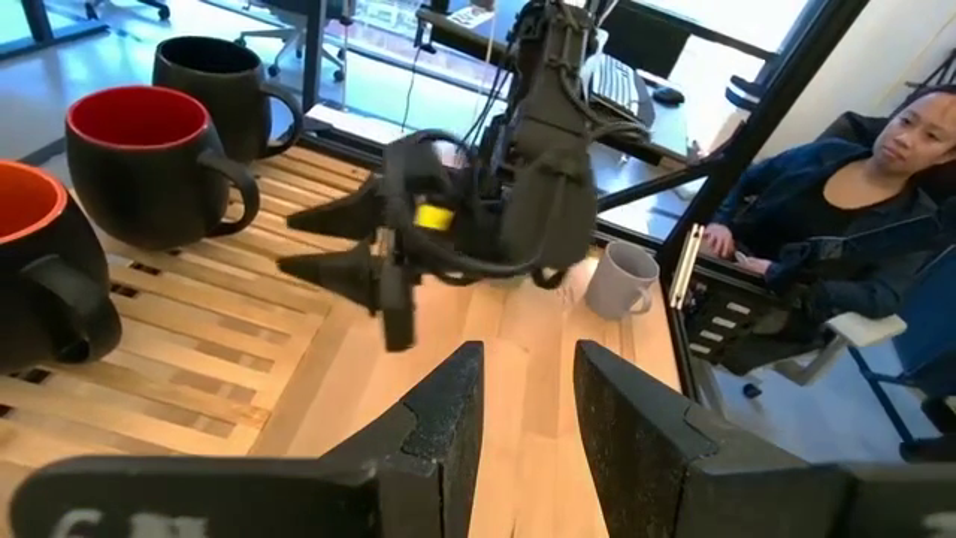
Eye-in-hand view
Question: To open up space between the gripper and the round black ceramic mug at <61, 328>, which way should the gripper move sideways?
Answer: right

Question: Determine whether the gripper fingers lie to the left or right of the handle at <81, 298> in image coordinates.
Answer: right

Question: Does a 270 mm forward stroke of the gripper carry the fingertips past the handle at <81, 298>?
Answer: Yes.

